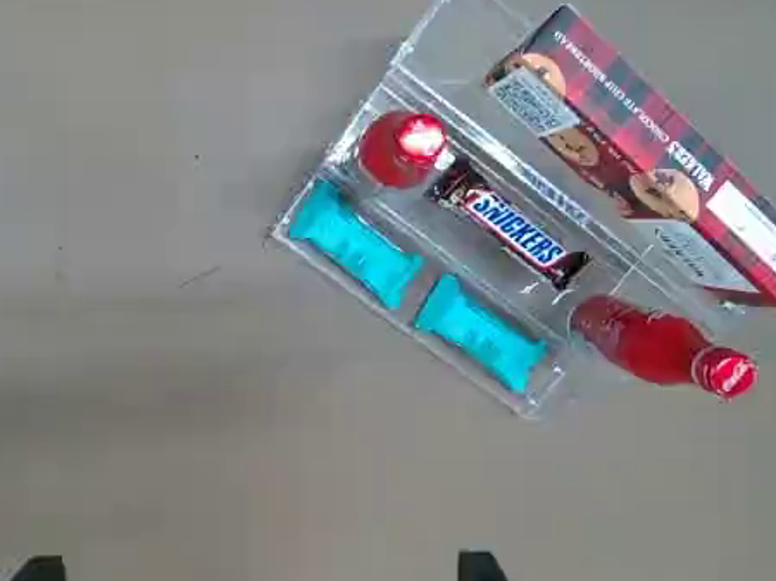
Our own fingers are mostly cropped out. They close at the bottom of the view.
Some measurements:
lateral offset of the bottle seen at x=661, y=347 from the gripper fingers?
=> Centering the tool tip on the bottle seen at x=661, y=347 calls for a sideways translation of 246 mm to the right.
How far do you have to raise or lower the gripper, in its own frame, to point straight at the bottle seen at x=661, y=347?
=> To bring the jaws onto the bottle seen at x=661, y=347 vertically in the wrist view, the gripper should travel 5 mm up.
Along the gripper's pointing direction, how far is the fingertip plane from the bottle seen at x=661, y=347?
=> The gripper's remaining advance to be level with the bottle seen at x=661, y=347 is 293 mm.
